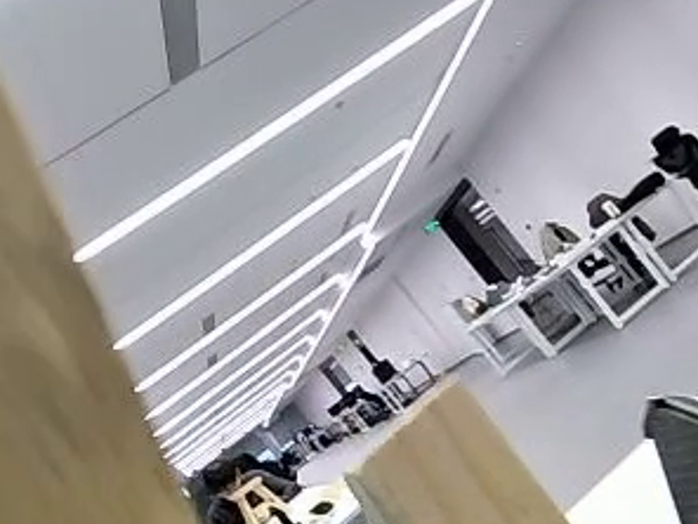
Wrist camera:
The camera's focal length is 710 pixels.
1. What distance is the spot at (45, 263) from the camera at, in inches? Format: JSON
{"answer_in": 2.6}
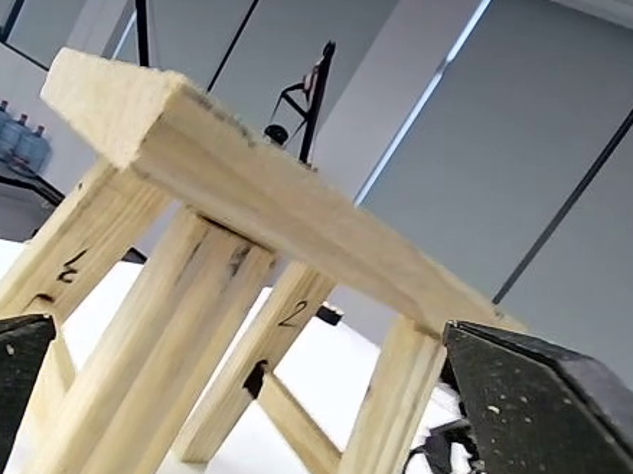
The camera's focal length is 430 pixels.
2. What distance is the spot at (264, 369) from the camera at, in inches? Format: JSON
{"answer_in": 13.7}
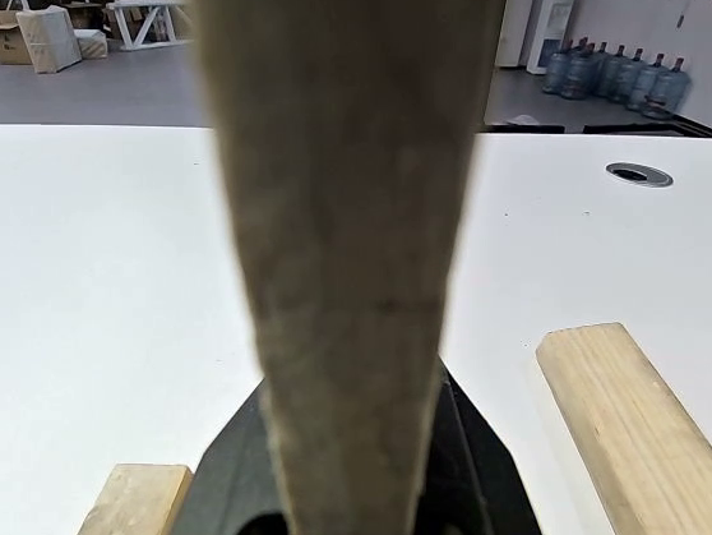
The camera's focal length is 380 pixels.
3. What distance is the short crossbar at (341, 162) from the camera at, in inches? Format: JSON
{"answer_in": 1.5}
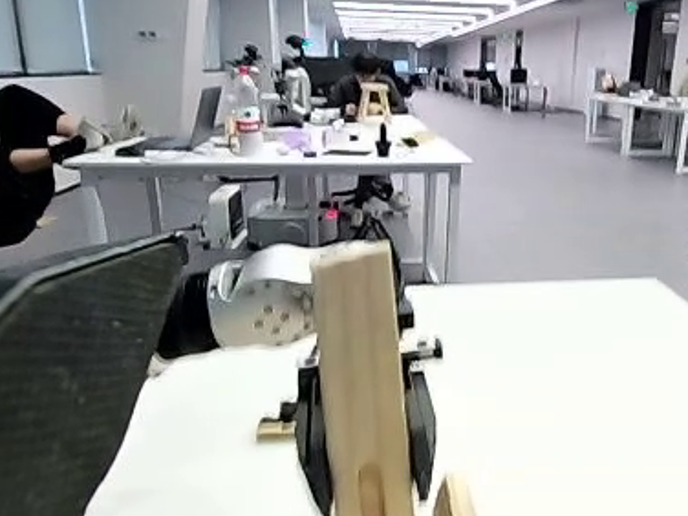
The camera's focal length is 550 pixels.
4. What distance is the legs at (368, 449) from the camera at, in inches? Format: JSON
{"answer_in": 10.0}
